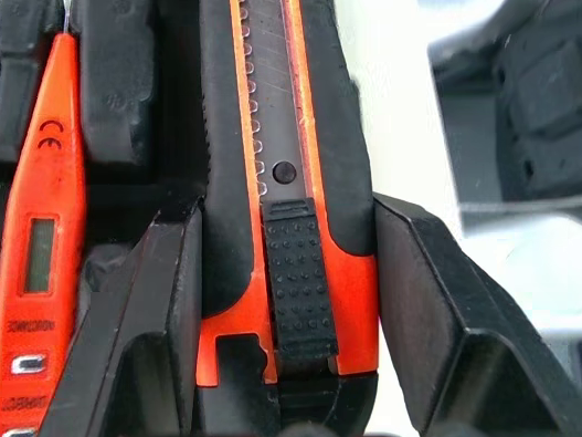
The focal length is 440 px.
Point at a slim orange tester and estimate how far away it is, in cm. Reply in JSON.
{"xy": [36, 252], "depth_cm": 9.8}
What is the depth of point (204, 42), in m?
0.11
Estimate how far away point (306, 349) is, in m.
0.09
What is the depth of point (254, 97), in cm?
10.6
